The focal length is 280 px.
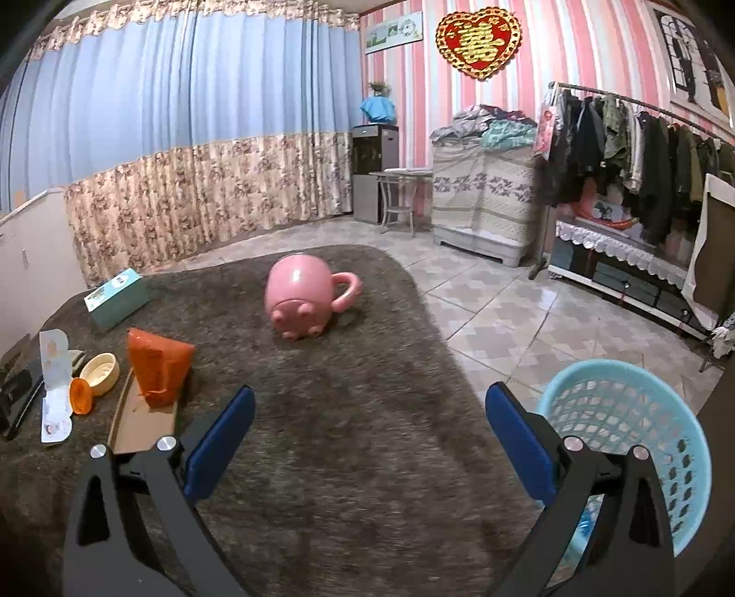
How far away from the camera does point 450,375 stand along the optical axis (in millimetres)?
246

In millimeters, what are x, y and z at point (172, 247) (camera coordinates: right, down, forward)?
(-1694, -457, 1969)

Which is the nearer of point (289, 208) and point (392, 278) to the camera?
point (392, 278)

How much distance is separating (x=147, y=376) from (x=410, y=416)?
0.232 meters

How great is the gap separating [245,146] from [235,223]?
735 millimetres

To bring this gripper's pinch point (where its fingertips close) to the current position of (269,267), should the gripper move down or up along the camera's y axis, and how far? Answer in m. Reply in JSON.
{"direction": "up", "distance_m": 0.091}

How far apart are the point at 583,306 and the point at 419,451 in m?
1.678

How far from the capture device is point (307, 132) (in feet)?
7.863

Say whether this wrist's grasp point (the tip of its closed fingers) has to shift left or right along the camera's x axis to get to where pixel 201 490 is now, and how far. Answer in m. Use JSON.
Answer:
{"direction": "left", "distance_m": 0.048}

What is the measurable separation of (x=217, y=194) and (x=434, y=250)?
1917 millimetres

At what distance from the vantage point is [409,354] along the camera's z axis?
26.8cm

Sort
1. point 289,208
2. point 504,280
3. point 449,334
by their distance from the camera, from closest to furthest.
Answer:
point 449,334 < point 504,280 < point 289,208

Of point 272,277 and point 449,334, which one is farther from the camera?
point 449,334

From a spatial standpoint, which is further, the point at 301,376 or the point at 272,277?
the point at 272,277

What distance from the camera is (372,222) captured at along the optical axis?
2.827 meters

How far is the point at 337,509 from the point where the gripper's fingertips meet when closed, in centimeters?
9.3

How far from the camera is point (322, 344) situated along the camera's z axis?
28.1 cm

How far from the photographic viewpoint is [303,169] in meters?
2.566

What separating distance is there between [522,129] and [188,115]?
2.540m

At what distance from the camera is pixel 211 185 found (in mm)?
2048

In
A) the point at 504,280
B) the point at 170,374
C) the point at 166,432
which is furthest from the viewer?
the point at 504,280

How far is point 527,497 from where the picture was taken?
132 millimetres

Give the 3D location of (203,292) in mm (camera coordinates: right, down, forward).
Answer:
(-252, -13, 376)

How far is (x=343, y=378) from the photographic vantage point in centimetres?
24.1

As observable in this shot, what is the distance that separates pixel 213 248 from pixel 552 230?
2.799 meters

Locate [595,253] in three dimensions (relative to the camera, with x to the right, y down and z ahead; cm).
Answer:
(144.0, -30.6, 136.7)

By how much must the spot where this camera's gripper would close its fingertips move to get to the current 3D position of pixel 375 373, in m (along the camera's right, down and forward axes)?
(0.004, 0.027, 0.116)
